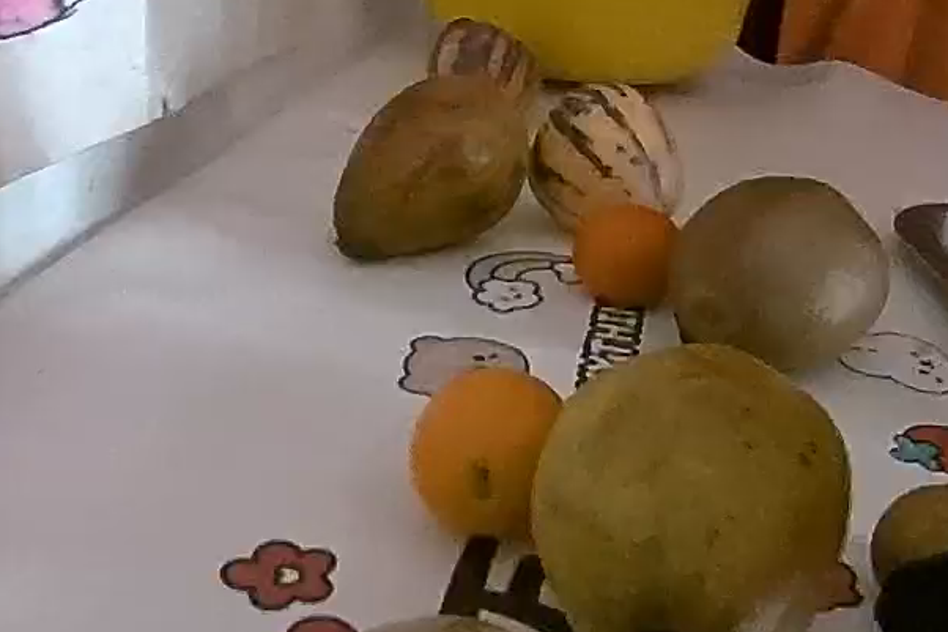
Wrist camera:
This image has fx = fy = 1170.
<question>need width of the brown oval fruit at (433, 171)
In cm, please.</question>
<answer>5.6</answer>
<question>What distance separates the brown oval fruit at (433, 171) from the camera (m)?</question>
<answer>0.343</answer>
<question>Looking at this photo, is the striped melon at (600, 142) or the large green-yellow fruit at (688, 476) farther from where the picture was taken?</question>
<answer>striped melon</answer>
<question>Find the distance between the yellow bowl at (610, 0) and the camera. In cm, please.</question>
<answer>51.6</answer>
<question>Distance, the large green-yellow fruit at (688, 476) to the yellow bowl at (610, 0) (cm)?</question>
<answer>41.2</answer>
